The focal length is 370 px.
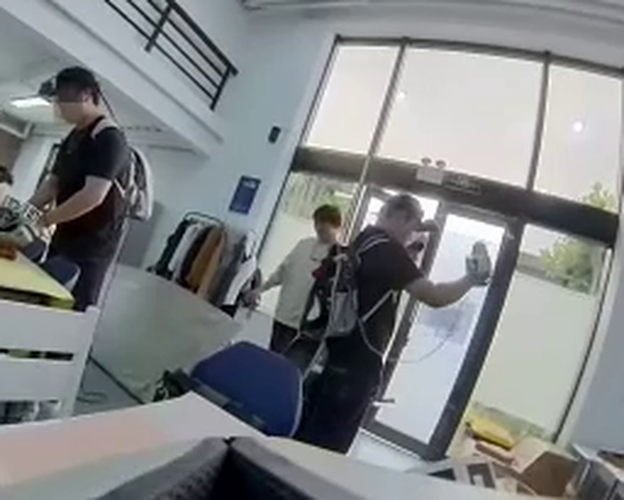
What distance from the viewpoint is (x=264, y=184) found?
424.3 centimetres

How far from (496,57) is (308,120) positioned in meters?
2.38

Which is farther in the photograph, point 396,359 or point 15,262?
point 396,359

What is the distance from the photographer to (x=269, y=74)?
4663mm

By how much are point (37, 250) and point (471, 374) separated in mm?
3675

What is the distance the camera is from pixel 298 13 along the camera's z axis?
15.701 feet

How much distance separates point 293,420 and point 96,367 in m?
1.94

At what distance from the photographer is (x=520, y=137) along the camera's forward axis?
371.7cm

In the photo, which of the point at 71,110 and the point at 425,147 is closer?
the point at 71,110

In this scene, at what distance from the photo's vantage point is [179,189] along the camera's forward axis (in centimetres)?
464.5

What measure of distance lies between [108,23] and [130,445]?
3592 millimetres

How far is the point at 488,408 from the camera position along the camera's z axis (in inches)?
129.30

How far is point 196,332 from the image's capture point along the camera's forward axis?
284.6cm

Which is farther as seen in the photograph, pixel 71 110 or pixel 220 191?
pixel 220 191

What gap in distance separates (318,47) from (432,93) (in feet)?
5.16

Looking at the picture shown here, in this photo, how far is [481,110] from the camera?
3.93 metres

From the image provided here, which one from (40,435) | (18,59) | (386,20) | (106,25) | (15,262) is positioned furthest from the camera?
(386,20)

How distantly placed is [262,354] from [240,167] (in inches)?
135.21

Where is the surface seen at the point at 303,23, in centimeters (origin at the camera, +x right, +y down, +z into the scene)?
(-1.5, -313.5, 471.2)

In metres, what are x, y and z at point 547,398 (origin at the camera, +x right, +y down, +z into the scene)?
(2.217, 1.328, 3.125)

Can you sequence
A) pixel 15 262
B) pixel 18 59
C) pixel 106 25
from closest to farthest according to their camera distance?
pixel 15 262 < pixel 106 25 < pixel 18 59

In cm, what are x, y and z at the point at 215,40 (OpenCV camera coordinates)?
(-118.2, -282.2, 443.2)

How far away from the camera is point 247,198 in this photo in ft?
14.00
